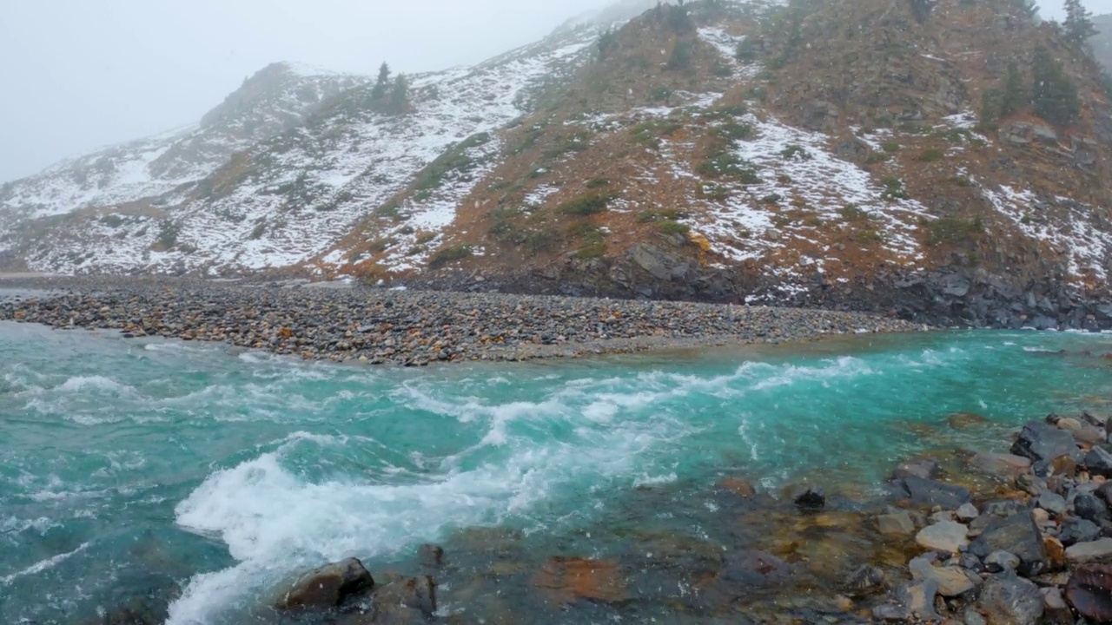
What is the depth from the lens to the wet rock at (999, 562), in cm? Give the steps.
Edge pixels: (983, 562), (1020, 560)
True size parallel to the image plane ≈ 38.8 cm
Apparent size = √((1020 − 983)² + (562 − 560)²) = 37 px
Focal length ≈ 570 px
Distance = focal length × true size ÷ apparent size = 570 × 38.8 ÷ 37 = 597.7 cm
